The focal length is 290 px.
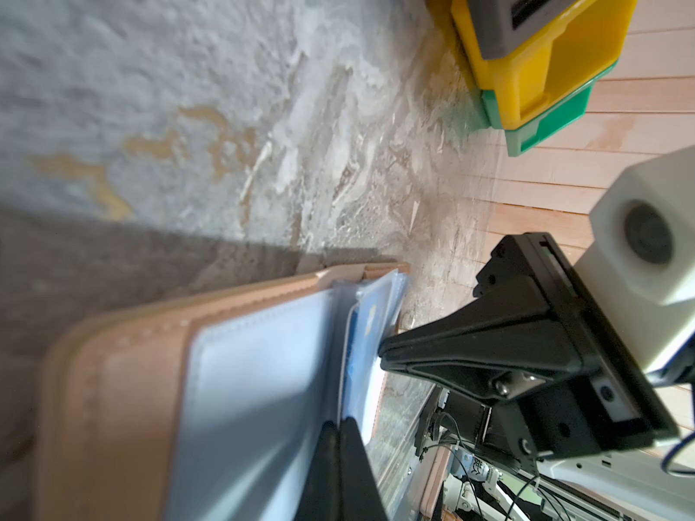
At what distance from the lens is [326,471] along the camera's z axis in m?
0.07

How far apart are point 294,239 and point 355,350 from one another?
0.05m

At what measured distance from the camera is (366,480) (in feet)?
0.22

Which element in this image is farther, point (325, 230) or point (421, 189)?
point (421, 189)

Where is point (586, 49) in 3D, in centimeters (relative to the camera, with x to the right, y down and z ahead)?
(15.5, -12.8, 19.9)

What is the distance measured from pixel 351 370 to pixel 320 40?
0.324ft

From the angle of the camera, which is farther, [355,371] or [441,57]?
[441,57]

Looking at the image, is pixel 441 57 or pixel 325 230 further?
pixel 441 57

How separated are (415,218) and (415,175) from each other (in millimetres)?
26

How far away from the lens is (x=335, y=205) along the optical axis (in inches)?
3.94

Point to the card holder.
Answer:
(110,383)

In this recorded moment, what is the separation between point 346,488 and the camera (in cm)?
6.5

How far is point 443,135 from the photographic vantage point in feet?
0.61

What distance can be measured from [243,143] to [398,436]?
0.31 meters

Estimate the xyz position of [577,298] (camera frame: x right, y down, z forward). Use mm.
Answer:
(111, 17, 145)

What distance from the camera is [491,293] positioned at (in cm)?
14.7

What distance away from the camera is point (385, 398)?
21.4 cm

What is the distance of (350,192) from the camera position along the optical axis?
10.7 cm

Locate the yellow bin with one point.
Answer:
(539,67)
